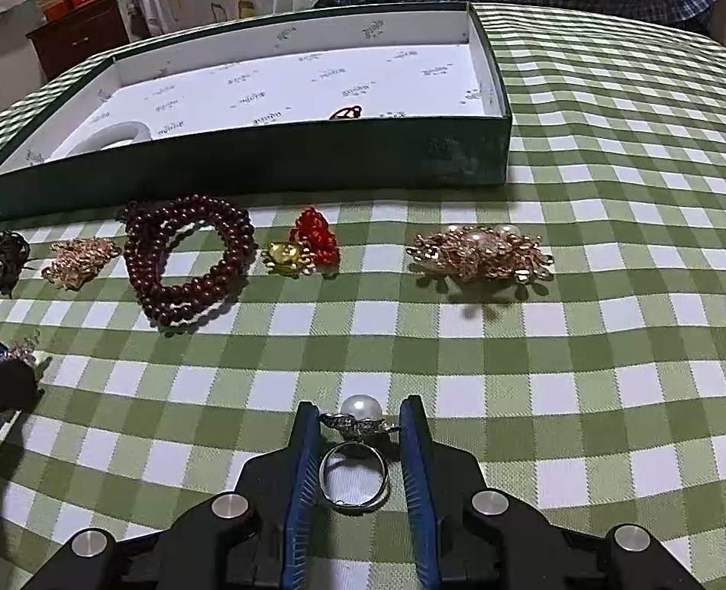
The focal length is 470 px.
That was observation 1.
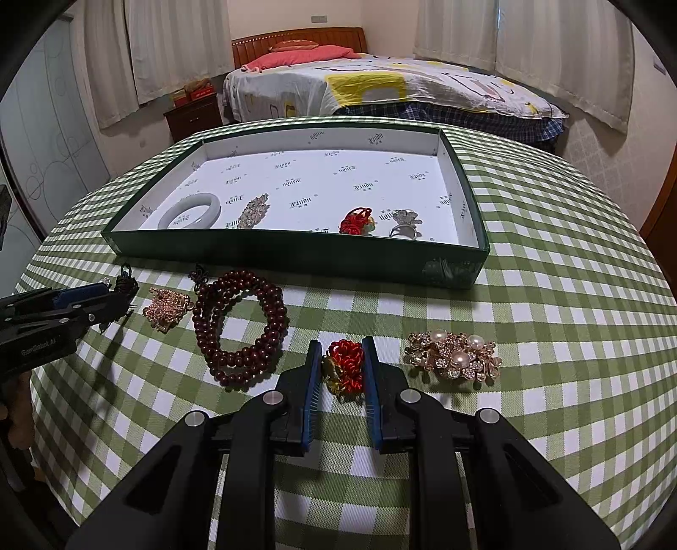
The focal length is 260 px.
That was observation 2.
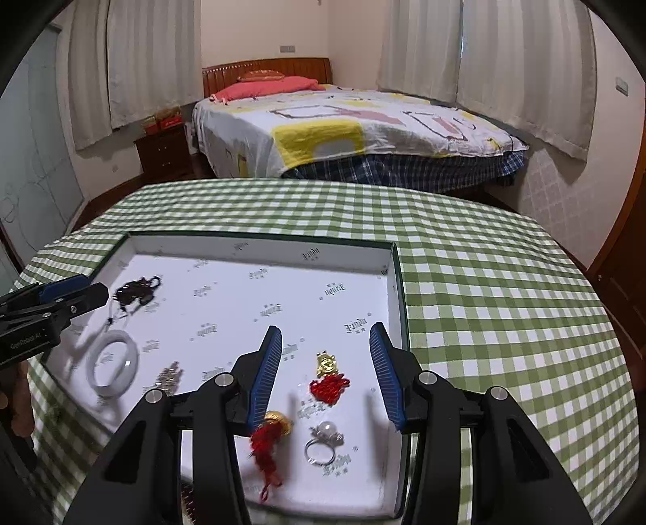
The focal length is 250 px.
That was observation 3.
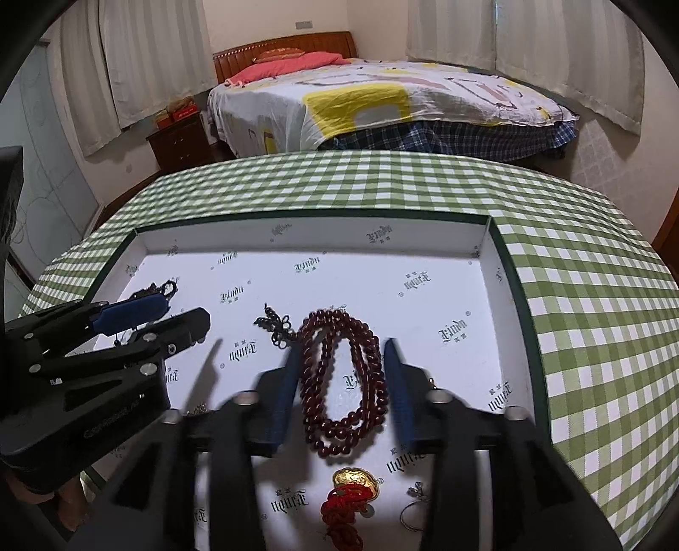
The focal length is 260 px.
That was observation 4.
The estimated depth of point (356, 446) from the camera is 10.5 centimeters.
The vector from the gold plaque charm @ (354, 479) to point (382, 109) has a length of 52.3 centimeters.
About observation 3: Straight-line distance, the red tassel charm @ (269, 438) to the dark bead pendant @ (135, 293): 20.3 centimeters.
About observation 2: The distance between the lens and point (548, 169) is 27.7 centimeters.
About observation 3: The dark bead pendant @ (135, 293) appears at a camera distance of 20.5 centimeters.
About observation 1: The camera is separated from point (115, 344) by 16.1 centimeters.
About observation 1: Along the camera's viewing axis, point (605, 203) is 18.3 centimeters out.
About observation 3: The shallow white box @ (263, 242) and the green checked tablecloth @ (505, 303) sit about 25.5 centimeters from each other.
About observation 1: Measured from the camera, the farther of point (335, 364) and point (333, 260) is point (333, 260).
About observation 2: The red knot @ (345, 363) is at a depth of 11.2 centimeters.
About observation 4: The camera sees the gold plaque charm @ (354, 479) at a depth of 8.9 centimeters.
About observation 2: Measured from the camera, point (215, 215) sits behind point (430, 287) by 5.6 centimeters.
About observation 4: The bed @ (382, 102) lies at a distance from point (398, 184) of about 25.6 centimeters.
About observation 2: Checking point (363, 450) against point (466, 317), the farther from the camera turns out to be point (466, 317).
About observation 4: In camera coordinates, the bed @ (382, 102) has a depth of 39.6 centimeters.
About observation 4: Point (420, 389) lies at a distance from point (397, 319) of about 6.7 centimeters.
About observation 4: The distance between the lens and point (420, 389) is 8.4 centimeters.
